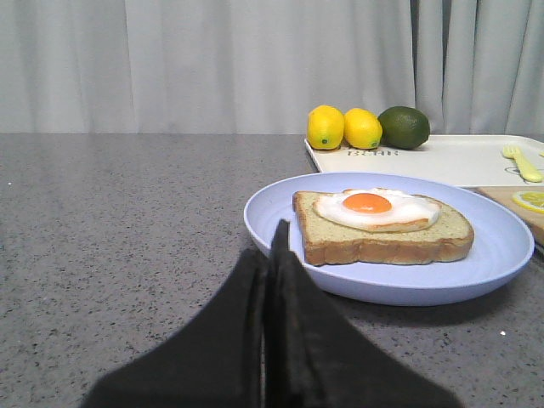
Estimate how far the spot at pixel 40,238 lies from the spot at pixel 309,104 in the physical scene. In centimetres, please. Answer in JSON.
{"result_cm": 53.1}
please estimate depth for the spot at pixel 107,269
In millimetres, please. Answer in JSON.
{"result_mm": 322}
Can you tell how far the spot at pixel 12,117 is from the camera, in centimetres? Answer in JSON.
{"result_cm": 76.0}
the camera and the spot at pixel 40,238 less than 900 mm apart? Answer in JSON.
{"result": true}
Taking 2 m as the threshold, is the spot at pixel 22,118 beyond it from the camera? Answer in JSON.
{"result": false}
